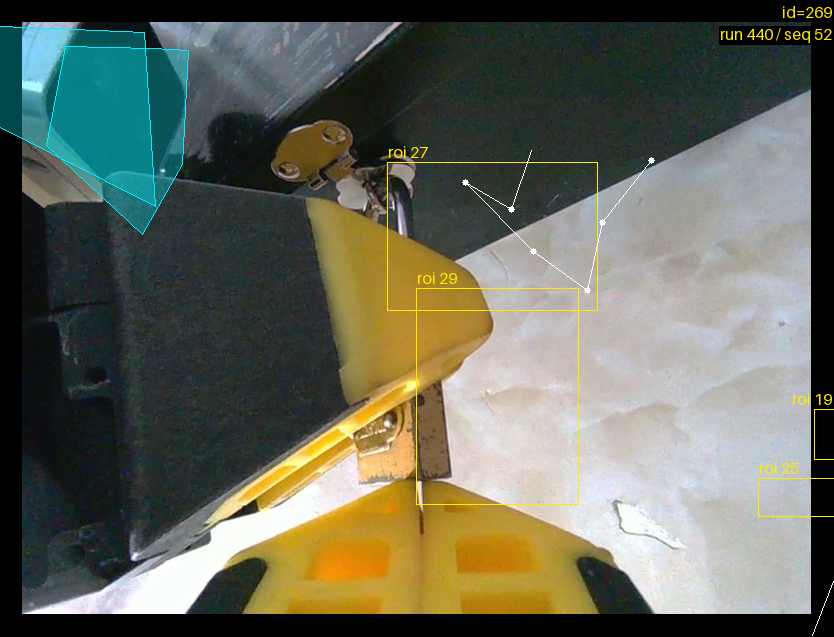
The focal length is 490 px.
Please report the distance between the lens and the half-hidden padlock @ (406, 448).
About 9.0cm
